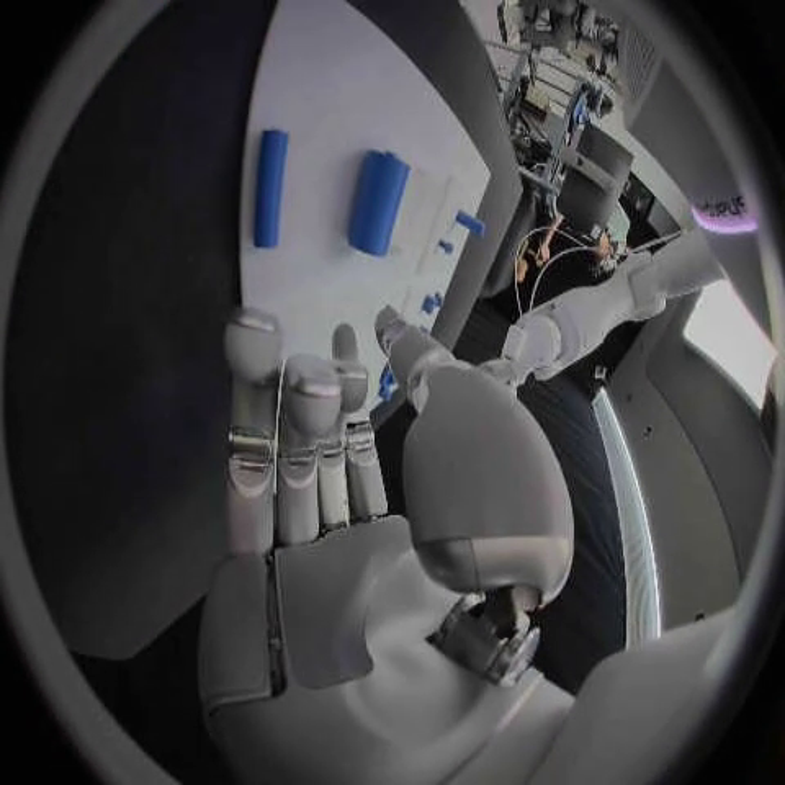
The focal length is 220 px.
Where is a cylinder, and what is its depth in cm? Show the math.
Pixel: (380, 201)
Edges: (361, 252), (389, 153)
Apparent span = √((389 - 361)² + (252 - 153)²) = 103 px
Actual span ≈ 6.0 cm
Distance = focal length · actual span / apparent span = 220 · 6.0 / 103 = 12.8 cm
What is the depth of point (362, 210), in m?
0.133
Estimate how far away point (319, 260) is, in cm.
15.1
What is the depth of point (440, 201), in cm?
22.1
